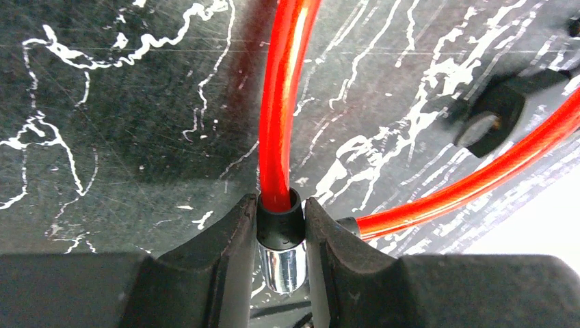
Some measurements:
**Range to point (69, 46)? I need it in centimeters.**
8.6 cm.

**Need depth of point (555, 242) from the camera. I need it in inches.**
20.3 in.

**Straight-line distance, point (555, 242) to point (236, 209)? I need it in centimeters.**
64.7 cm.

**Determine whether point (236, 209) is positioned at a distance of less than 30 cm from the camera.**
Yes.

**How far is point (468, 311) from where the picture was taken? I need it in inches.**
1.2 in.

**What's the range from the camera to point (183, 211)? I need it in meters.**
0.157 m.

